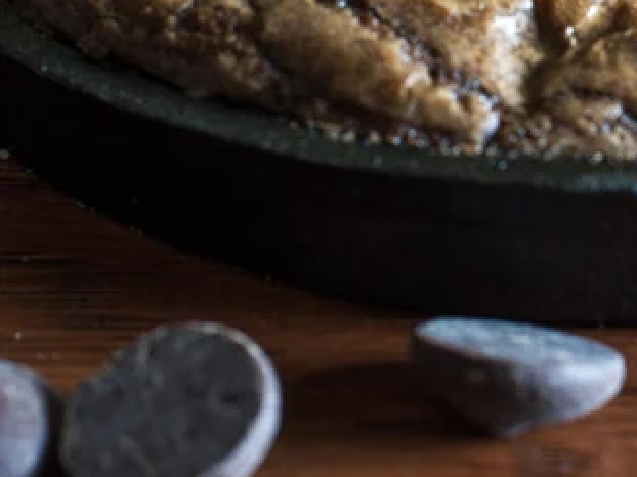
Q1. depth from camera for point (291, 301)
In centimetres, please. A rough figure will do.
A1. From where the picture was taken, point (291, 301) is about 36 centimeters away.

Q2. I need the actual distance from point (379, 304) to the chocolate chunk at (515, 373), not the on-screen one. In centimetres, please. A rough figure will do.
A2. Going straight from point (379, 304) to the chocolate chunk at (515, 373) covers 3 centimeters.

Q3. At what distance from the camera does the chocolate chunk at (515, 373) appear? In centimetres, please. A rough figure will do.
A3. The estimated depth of the chocolate chunk at (515, 373) from the camera is 33 centimeters.

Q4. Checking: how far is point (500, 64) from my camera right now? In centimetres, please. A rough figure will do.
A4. Point (500, 64) appears at a camera distance of 35 centimeters.

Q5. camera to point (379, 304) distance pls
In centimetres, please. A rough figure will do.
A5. Measured from the camera, point (379, 304) is 36 centimeters away.

